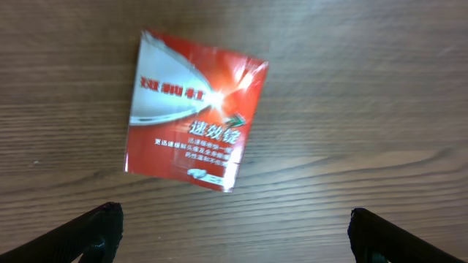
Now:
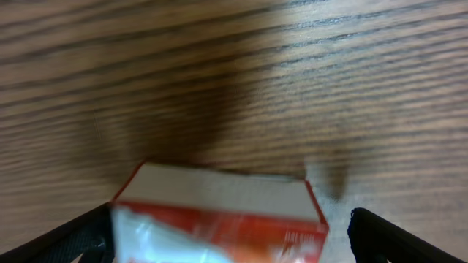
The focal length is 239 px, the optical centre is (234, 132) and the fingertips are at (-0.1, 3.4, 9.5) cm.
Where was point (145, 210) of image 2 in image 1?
[160, 38]
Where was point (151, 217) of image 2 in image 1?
[164, 43]
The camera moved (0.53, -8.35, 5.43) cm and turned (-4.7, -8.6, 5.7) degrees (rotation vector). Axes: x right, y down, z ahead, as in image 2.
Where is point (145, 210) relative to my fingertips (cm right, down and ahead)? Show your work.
Match in image 1: (160, 38)
Lens distortion: small
Corrected for the turn = (160, 38) rotated by (4.7, 8.6, -5.7) degrees = (186, 25)
Disparity in y = 25 - 210 = -185 px
Pixels from centre = 25 - 132 = -107 px
Depth = (focal length * move down - pixels from centre * move ahead) / disparity = (239 * (-8.35) - (-107) * 5.43) / (-185) = (-1995.65 - (-581.01)) / (-185) = -1414.64 / (-185) = 7.6 cm
Right of the camera = (x - centre x) * depth / focal length = (145 - 234) * 7.6 / 239 = -2.8 cm
Down from the camera = (y - centre y) * depth / focal length = (210 - 132) * 7.6 / 239 = 2.5 cm
Offset = (right, down, depth) - fingertips = (-2.8, 2.5, 7.6) - (-0.1, 3.4, 9.5) = (-2.7, -0.9, -1.9) cm
Between the fingers? maybe
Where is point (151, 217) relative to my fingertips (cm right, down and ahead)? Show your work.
Match in image 1: (164, 43)
Lens distortion: small
Corrected for the turn = (164, 43) rotated by (4.7, 8.6, -5.7) degrees = (191, 29)
Disparity in y = 29 - 217 = -188 px
Pixels from centre = 29 - 132 = -103 px
Depth = (focal length * move down - pixels from centre * move ahead) / disparity = (239 * (-8.35) - (-103) * 5.43) / (-188) = (-1995.65 - (-559.29)) / (-188) = -1436.36 / (-188) = 7.6 cm
Right of the camera = (x - centre x) * depth / focal length = (151 - 234) * 7.6 / 239 = -2.6 cm
Down from the camera = (y - centre y) * depth / focal length = (217 - 132) * 7.6 / 239 = 2.7 cm
Offset = (right, down, depth) - fingertips = (-2.6, 2.7, 7.6) - (-0.1, 3.4, 9.5) = (-2.5, -0.7, -1.9) cm
Between the fingers? maybe
